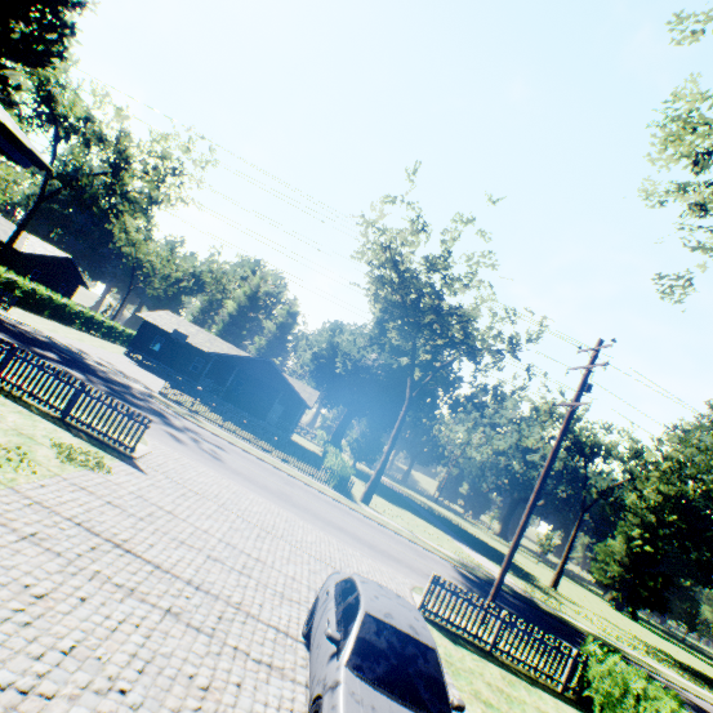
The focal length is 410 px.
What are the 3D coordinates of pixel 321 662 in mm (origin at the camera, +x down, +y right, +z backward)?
(4396, -512, -5939)

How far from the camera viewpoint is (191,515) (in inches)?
423

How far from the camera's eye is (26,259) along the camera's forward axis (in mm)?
41165

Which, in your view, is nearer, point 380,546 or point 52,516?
point 52,516

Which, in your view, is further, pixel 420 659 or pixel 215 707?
pixel 420 659

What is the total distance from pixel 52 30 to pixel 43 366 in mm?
11468

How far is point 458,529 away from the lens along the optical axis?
53408 millimetres

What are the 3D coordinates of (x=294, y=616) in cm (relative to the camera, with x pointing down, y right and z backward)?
(538, -129, -849)

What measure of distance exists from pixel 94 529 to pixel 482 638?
1169 cm

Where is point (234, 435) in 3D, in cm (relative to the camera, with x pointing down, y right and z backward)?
(547, -851, -2820)

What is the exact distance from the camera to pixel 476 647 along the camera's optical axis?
12.7 metres

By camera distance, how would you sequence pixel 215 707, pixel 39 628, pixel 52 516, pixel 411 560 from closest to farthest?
pixel 39 628
pixel 215 707
pixel 52 516
pixel 411 560

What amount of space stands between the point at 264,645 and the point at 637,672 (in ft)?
39.9

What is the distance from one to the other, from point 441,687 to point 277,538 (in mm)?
7719

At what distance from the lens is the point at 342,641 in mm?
5984

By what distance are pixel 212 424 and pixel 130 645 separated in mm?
23180

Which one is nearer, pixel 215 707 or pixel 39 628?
pixel 39 628

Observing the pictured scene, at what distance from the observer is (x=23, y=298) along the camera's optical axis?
120ft

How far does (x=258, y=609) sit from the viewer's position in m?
8.01

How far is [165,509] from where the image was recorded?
1018cm

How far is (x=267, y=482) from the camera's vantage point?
1952 cm

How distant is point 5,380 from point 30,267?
1539 inches

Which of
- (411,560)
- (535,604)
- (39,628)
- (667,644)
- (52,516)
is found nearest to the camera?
(39,628)
